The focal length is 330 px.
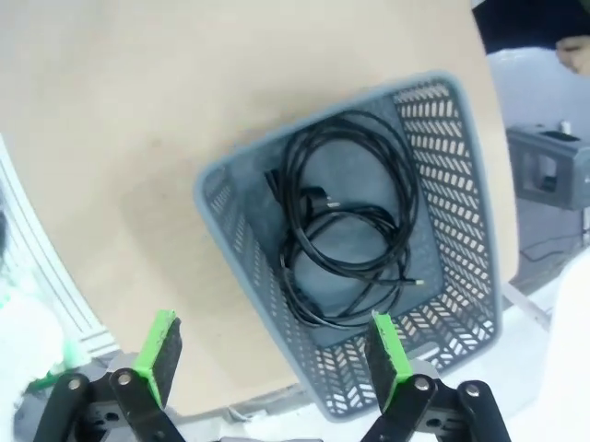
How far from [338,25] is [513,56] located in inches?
54.55

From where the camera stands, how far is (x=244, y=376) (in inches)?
17.49

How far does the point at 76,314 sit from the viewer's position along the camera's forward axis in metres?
0.536

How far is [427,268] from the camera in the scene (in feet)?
1.373

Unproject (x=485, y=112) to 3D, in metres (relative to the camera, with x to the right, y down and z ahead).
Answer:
(0.241, -0.147, 0.361)

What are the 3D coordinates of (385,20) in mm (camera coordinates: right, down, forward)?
(100, -230, 311)

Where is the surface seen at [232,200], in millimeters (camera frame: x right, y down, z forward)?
(-62, -28, 329)

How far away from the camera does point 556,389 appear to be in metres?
0.616

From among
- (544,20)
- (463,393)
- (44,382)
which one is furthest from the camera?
(44,382)

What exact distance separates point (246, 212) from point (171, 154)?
0.103 meters

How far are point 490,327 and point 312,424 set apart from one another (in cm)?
140.3

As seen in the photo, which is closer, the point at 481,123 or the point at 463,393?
the point at 463,393

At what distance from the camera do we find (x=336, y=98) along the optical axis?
337 millimetres

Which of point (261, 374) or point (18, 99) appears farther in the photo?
point (261, 374)

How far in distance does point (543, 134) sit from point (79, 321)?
174.0cm

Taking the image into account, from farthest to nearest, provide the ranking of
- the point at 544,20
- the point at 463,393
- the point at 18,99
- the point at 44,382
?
the point at 44,382 > the point at 544,20 > the point at 18,99 > the point at 463,393

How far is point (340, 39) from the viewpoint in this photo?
1.032 feet

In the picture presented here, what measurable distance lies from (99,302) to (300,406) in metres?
1.390

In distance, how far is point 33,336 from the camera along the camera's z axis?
47.3 centimetres

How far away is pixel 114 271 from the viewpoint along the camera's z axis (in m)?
0.369

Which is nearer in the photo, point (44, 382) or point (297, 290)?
point (297, 290)

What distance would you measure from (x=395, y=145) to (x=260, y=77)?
163 mm

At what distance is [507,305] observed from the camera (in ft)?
5.022
